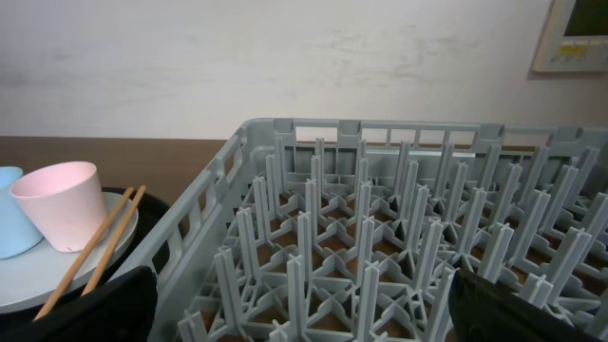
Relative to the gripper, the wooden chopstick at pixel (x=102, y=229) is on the left.
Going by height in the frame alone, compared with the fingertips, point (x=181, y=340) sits lower.
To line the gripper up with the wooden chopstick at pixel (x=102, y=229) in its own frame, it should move 8.8 in to the left and 5.1 in down.
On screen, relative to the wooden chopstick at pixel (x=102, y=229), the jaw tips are lower.
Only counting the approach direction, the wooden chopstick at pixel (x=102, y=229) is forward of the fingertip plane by 8.2 in.
